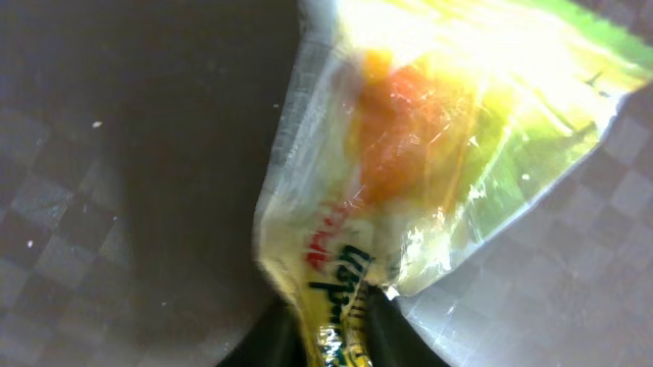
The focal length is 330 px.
the point at (624, 156) distance from lens (cm): 10.4
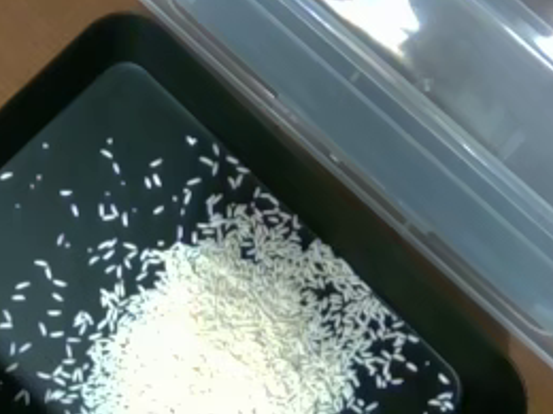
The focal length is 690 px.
the point at (369, 5) distance from lens (cm): 39.0
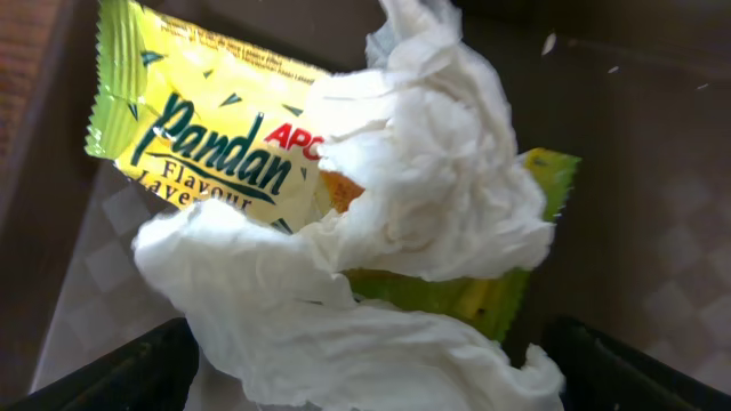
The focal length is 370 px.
the point at (549, 330) distance from lens (cm): 9.2
